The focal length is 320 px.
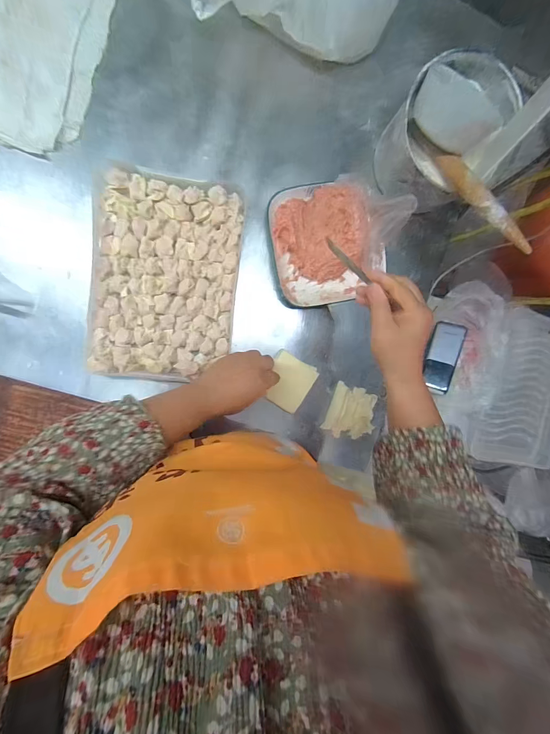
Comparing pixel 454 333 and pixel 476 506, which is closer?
pixel 476 506

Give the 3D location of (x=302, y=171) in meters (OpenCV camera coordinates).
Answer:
(0.045, -0.317, 0.523)

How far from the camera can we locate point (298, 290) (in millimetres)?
537

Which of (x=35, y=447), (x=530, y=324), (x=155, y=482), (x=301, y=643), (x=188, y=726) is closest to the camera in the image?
(x=188, y=726)

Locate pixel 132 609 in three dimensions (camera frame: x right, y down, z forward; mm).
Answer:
(-78, 131, 173)

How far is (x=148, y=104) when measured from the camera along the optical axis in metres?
0.479

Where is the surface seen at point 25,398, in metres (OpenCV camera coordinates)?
(-0.977, 0.122, 1.246)

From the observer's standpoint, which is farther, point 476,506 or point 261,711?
point 476,506

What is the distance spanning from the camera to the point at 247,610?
173 millimetres

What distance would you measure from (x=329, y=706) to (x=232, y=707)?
0.147 feet

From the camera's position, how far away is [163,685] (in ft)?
0.472

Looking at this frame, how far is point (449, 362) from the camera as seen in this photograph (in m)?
0.578

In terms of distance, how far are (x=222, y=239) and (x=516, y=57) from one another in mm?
649

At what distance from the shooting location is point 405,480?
0.357 meters

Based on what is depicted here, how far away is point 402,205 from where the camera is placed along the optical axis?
44.2cm

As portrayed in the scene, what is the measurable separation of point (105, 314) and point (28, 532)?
33.6 cm

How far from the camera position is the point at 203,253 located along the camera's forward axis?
0.492 meters

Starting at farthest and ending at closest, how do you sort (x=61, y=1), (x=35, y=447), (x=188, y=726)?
(x=61, y=1), (x=35, y=447), (x=188, y=726)

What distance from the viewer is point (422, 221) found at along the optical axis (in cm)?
56.0

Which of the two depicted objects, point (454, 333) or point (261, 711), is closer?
point (261, 711)

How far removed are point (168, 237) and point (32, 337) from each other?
0.862 feet

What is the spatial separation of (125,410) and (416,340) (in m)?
0.313

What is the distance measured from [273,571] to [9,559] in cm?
16.4
